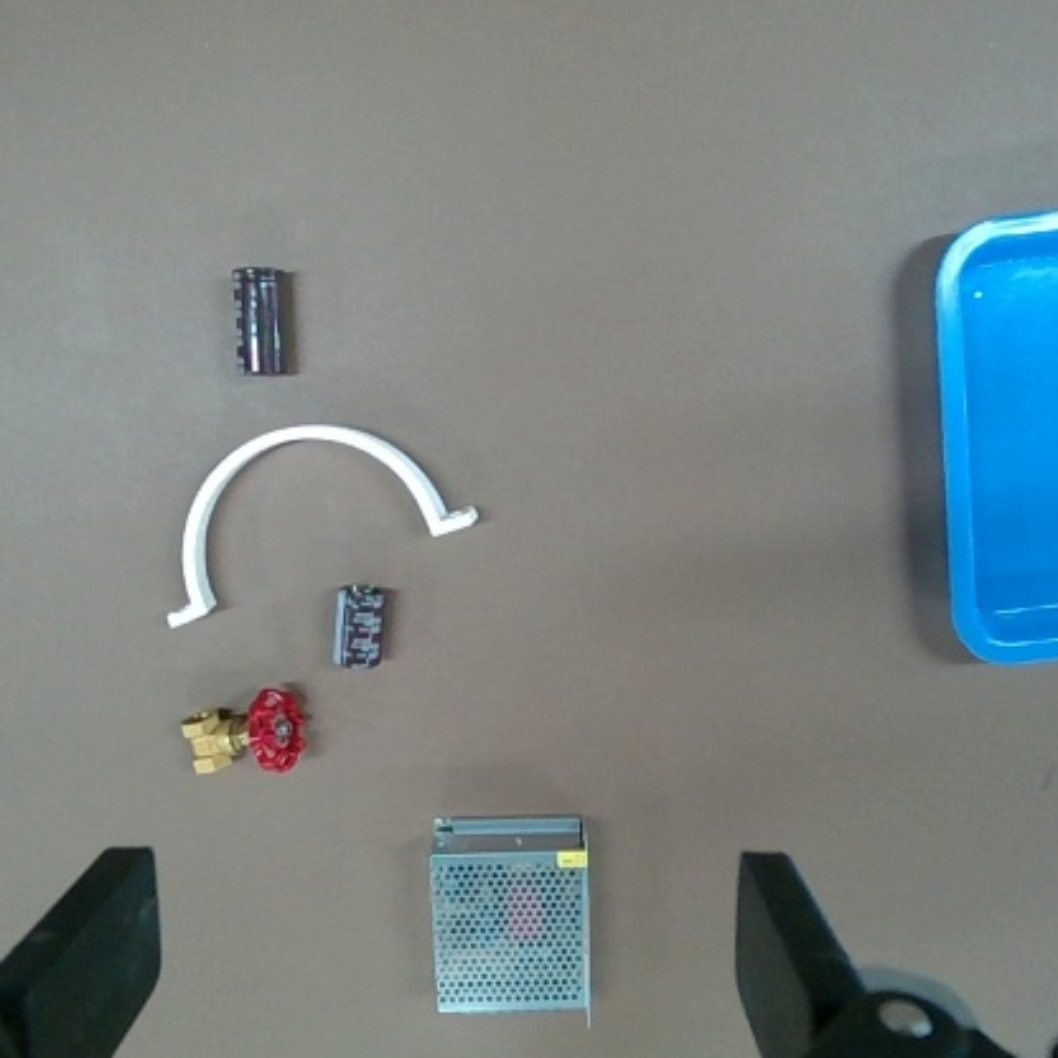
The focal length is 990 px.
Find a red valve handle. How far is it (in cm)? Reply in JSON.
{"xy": [278, 713], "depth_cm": 60.6}
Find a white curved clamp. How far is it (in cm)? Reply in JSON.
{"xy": [441, 522], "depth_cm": 59.4}
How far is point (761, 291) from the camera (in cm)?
59.3
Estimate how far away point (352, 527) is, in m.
0.618
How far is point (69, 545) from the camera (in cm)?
62.2
